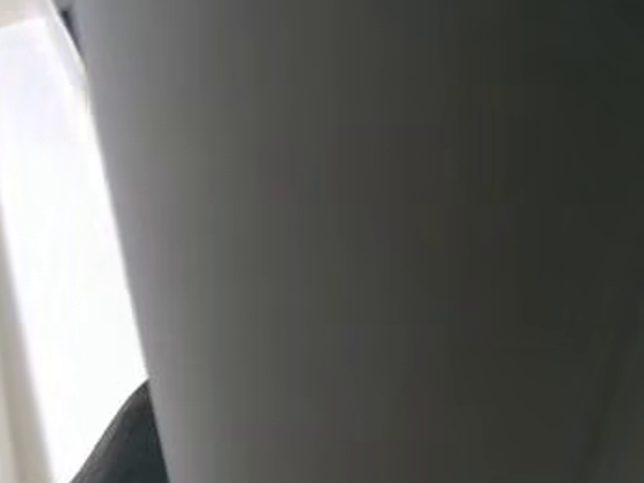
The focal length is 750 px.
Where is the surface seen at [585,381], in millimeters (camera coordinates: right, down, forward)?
(18, 10, 52)

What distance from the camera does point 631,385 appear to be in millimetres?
53

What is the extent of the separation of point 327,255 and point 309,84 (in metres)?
0.01

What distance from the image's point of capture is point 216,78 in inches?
1.98

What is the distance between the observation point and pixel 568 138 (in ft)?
0.15

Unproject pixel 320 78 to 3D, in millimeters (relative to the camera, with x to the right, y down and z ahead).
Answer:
(0, -10, 48)

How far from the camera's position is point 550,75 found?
46mm

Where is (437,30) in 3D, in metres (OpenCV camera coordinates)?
(0.007, -0.013, 0.046)

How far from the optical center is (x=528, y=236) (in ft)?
0.16

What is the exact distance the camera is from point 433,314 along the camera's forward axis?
5.2 cm

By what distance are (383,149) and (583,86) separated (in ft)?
0.04

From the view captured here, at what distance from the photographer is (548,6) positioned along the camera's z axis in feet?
0.15

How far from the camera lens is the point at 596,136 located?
0.05 metres

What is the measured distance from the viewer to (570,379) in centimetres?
5.2

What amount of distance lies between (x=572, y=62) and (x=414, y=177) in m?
0.01

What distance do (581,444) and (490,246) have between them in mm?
17

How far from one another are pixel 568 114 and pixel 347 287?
1.8 cm
